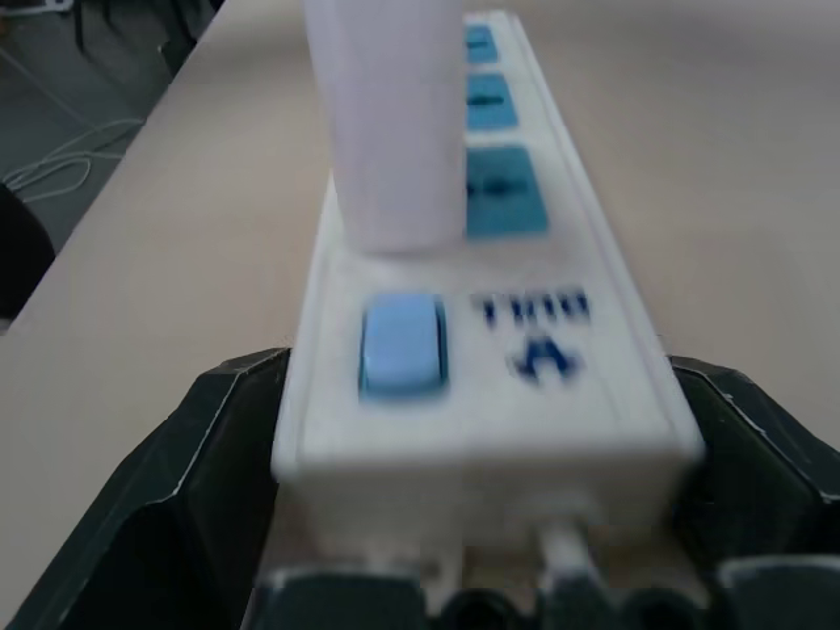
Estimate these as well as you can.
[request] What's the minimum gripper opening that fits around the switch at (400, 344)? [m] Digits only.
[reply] 0.012
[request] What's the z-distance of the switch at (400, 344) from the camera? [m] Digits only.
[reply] 0.076
